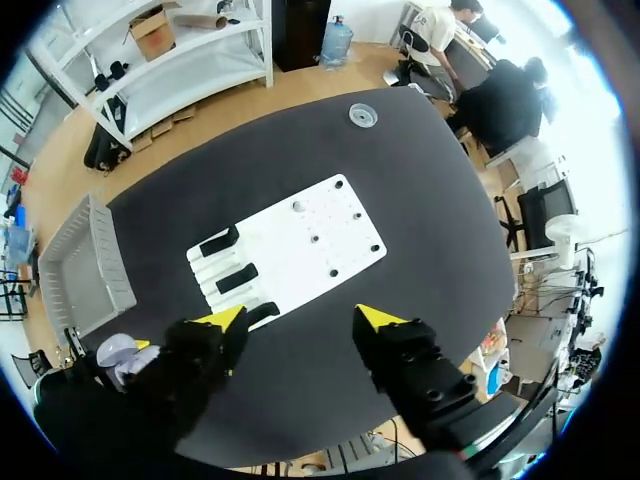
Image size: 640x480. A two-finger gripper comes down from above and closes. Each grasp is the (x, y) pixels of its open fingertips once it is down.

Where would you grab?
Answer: [[217, 231], [228, 255]]

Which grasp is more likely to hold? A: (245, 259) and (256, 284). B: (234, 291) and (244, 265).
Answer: A

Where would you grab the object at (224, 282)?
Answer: [[233, 266], [246, 291]]

